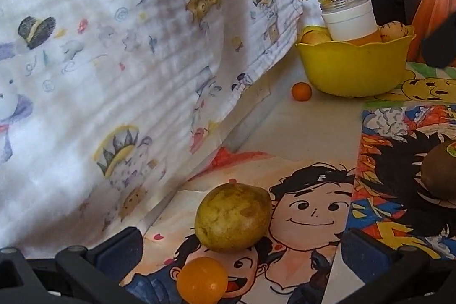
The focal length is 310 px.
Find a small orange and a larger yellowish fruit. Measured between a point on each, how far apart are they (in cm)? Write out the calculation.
Small orange: at (203, 279), depth ≈ 19.0 cm
Larger yellowish fruit: at (233, 214), depth ≈ 21.5 cm
Gap across the image ≈ 4.3 cm
Depth gap = 21.5 − 19.0 = 2.5 cm
Straight-line distance = √(gap across the image² + depth gap²) = √(4.3² + 2.5²) = 5.0 cm
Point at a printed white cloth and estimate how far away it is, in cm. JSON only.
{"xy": [91, 15], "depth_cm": 12.8}
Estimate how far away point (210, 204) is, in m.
0.22
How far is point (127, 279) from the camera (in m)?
0.22
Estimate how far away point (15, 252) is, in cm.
8.0
